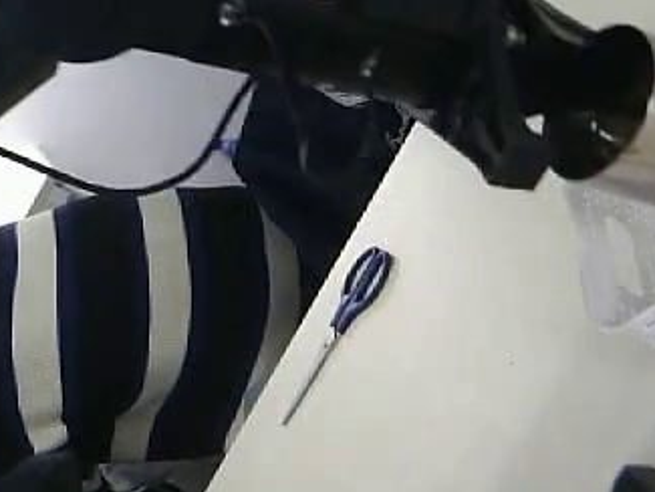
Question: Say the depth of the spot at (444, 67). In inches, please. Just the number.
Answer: 15.8

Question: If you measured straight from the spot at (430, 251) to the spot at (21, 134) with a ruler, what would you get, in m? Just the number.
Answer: 2.469

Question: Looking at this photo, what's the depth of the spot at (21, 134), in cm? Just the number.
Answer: 301.6

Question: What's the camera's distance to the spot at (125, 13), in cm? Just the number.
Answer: 36.5

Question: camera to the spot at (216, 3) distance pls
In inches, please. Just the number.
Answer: 14.7

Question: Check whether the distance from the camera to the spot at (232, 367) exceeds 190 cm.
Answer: no

